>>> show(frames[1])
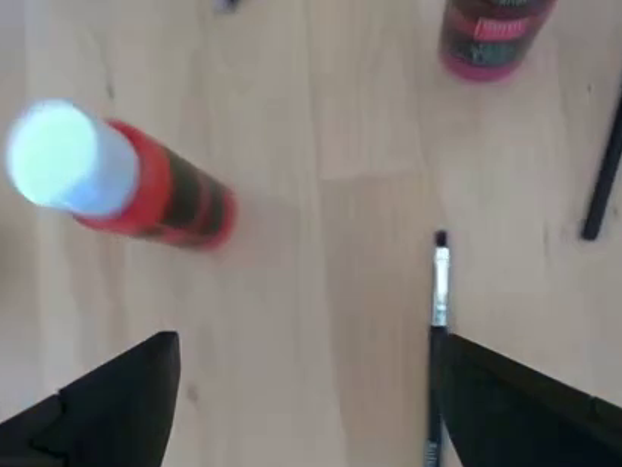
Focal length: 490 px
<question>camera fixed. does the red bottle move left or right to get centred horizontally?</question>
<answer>Right</answer>
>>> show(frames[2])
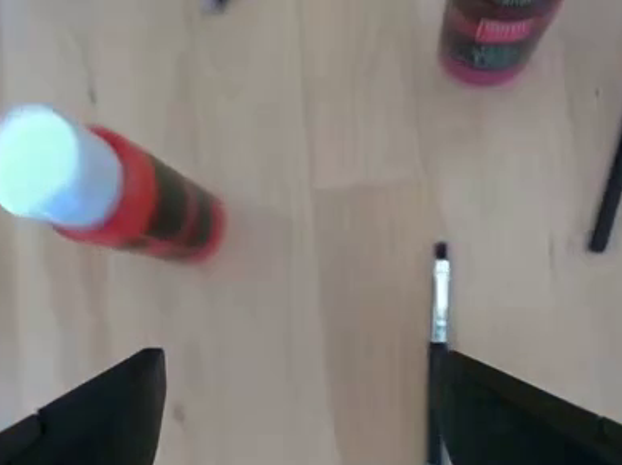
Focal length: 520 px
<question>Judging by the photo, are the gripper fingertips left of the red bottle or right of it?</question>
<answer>Right</answer>
